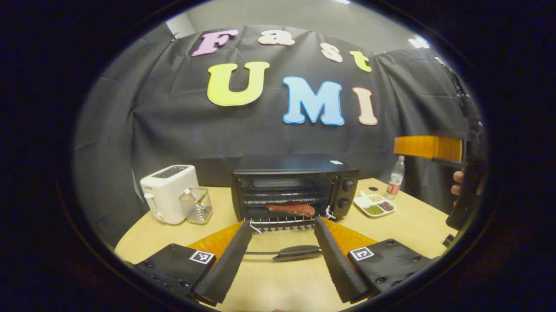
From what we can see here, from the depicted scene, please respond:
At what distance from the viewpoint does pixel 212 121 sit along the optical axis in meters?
0.611

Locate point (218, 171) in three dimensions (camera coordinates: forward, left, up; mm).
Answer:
(668, 307, -76)

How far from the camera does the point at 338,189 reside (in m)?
0.354

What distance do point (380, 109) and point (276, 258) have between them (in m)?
1.168

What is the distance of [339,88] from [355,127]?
302mm

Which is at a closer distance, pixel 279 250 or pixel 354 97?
pixel 279 250

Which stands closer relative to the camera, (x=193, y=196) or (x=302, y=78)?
(x=193, y=196)

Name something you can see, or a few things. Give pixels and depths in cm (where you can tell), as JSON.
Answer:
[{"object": "white toaster", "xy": [167, 192], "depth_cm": 29.7}, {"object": "glass holder", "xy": [196, 206]}, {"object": "plastic bottle", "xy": [395, 179], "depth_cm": 44.7}, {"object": "black electric oven", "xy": [295, 173], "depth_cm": 33.2}]

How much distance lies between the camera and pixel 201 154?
63.1cm

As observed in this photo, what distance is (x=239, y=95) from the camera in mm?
617

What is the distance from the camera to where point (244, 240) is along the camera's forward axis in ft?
0.365

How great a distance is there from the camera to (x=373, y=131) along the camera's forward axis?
2.533ft

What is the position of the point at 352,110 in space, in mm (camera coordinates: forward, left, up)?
(739, -470, 350)

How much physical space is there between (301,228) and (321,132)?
0.569 meters

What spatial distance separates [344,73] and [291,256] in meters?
1.112

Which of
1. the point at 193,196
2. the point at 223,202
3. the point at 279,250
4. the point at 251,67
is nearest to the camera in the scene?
the point at 279,250

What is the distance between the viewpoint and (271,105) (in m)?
0.660

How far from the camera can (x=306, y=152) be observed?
28.78 inches
